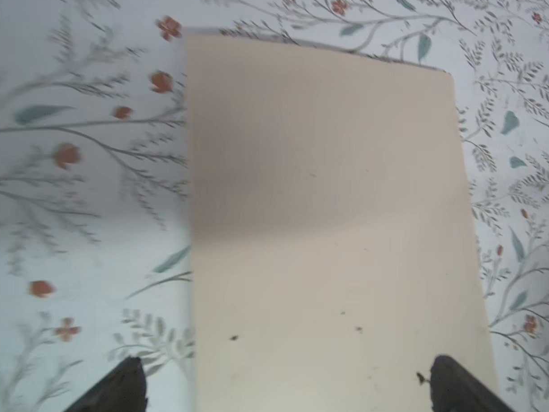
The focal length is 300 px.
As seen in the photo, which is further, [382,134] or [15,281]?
[382,134]

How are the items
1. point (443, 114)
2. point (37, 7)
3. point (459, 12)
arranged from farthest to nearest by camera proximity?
point (459, 12), point (443, 114), point (37, 7)

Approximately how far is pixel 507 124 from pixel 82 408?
378mm

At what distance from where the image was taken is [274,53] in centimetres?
23.5

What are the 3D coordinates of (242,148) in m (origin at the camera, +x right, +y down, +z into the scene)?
(-0.023, -0.038, 0.217)

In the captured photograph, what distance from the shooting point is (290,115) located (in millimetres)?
230

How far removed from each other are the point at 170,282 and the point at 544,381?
0.331m

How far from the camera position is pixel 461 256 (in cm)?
25.3

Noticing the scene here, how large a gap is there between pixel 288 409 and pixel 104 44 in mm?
256

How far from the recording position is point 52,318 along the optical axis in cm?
17.6

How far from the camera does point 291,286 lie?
0.211 m

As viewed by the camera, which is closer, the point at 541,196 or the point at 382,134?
the point at 382,134

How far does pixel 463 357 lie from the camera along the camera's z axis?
23.9 centimetres

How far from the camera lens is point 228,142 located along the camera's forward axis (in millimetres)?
215

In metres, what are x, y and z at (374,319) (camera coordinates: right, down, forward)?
(0.075, 0.080, 0.223)

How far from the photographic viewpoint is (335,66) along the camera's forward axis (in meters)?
0.247

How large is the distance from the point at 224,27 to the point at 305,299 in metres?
0.198

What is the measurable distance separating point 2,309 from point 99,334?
0.050 meters

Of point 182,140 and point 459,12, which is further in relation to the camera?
point 459,12

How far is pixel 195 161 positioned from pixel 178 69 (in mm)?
63

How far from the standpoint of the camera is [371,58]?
0.260m

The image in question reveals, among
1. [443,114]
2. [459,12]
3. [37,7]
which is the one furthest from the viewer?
[459,12]

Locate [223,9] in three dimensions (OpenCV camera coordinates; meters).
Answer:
(-0.039, -0.141, 0.231)
